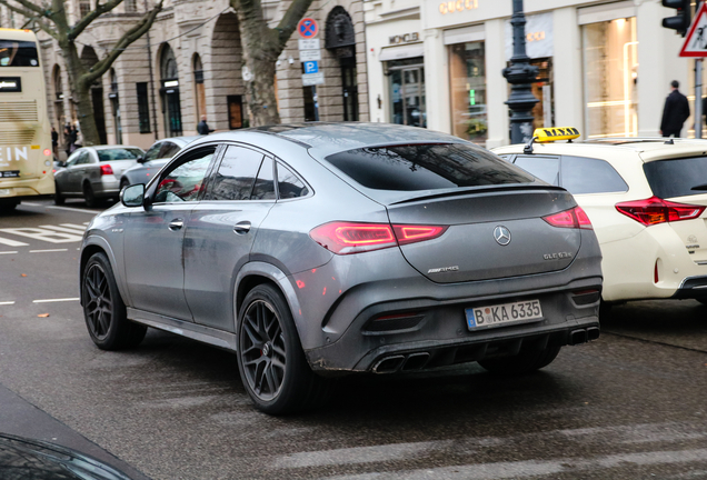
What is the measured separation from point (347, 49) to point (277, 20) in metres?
3.04

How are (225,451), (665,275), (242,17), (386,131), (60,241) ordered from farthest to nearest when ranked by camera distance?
1. (242,17)
2. (60,241)
3. (665,275)
4. (386,131)
5. (225,451)

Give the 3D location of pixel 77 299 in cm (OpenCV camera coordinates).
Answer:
(-281, 61, 1015)

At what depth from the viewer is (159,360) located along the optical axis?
7.10m

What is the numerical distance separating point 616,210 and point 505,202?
8.82 feet

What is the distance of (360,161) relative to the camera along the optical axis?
534cm

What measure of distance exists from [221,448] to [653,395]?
2474 millimetres

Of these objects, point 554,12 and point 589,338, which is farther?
point 554,12

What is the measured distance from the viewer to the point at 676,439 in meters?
4.73

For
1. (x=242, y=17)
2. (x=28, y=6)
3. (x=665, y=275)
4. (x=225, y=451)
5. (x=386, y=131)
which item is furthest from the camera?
(x=28, y=6)

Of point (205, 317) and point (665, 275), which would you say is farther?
point (665, 275)

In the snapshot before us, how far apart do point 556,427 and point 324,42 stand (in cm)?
2807

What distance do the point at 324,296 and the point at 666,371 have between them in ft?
8.48

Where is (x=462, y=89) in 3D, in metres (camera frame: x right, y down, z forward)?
(2.82, -3.88, 25.64)

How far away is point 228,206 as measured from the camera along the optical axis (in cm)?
586

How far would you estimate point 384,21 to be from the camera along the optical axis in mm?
28078

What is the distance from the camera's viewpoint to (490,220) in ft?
16.5

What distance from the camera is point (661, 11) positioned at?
1919cm

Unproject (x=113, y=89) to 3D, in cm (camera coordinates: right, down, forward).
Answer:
(-1172, -737, 4872)

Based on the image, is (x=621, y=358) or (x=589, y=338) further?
(x=621, y=358)

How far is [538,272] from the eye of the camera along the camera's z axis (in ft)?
16.8

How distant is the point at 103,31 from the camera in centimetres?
4525

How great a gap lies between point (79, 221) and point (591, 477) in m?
17.1
